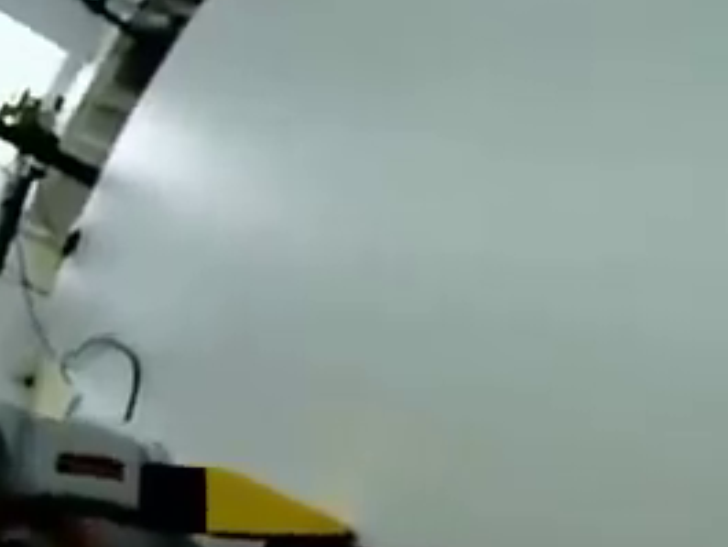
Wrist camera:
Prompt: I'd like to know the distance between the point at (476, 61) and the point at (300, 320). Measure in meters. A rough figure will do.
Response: The distance is about 0.13 meters.

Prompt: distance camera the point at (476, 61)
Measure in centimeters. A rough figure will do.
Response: Looks like 24 centimeters.

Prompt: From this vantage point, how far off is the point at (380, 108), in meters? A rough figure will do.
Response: About 0.27 meters.

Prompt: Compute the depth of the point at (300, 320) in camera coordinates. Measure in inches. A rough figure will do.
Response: Close to 10 inches.

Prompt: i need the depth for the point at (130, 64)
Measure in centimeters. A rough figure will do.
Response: Looks like 196 centimeters.

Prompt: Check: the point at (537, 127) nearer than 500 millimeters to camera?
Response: yes

